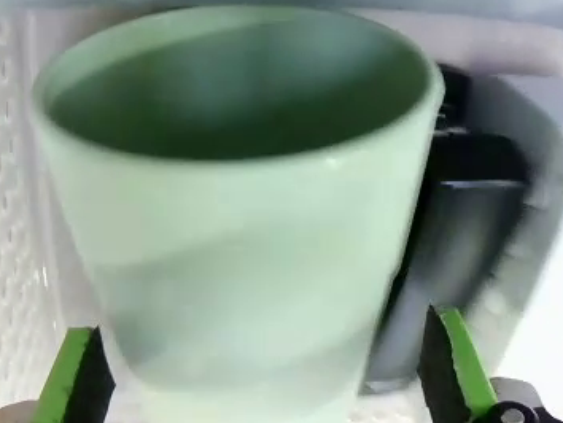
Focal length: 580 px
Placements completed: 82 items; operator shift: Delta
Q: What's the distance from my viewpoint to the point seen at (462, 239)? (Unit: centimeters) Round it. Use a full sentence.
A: Relative to the camera, the point seen at (462, 239) sits at a depth of 15 cm.
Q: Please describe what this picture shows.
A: The picture shows a pale green cup held up close between the green and black fingers of a gripper, with a dark object behind it and a white textured surface at the left.
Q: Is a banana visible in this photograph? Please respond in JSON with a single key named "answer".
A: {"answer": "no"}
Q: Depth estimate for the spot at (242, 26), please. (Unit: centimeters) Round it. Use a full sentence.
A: The z-distance from the camera to the spot at (242, 26) is 13 cm.
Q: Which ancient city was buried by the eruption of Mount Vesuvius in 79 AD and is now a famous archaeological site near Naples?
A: Pompeii
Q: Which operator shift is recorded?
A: The recorded operator shift is Delta.
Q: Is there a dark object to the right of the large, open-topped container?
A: Yes, there is.
